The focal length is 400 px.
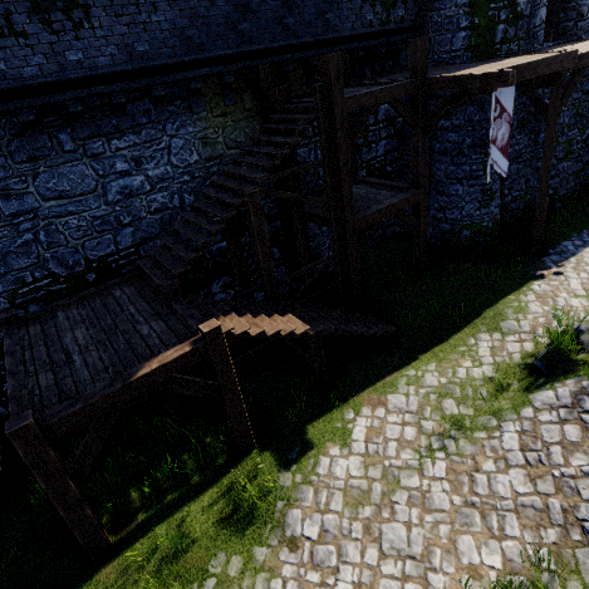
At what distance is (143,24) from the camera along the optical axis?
878cm

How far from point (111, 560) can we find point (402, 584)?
480 cm

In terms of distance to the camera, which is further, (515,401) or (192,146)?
(192,146)

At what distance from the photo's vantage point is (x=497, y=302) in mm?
11445

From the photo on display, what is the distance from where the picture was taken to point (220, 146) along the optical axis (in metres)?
11.4

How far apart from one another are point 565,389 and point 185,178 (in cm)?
1030

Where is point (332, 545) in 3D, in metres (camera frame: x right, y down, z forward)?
(0.61, 4.07, 6.94)

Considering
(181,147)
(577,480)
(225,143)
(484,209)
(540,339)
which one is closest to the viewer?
(577,480)

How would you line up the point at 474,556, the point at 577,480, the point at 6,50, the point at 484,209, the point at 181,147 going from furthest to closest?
the point at 484,209 > the point at 181,147 > the point at 6,50 > the point at 577,480 > the point at 474,556

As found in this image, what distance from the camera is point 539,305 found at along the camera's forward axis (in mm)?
10937

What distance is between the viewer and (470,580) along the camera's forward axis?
6143mm

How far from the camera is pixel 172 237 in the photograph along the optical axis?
958 cm

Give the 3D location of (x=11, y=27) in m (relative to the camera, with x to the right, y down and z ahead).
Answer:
(-5.62, -5.33, 7.52)

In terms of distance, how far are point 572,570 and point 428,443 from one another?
262cm

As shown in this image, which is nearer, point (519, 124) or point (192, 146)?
point (192, 146)

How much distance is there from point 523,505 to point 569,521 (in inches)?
24.4

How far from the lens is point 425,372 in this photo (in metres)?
9.73

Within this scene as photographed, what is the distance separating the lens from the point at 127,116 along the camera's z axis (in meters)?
9.60

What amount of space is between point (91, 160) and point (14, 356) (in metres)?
4.94

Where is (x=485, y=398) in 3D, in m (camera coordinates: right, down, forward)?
(4.03, 2.16, 8.76)

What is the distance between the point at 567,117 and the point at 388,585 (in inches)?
679

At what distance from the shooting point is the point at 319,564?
6.77 metres

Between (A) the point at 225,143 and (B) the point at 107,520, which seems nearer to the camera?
(B) the point at 107,520
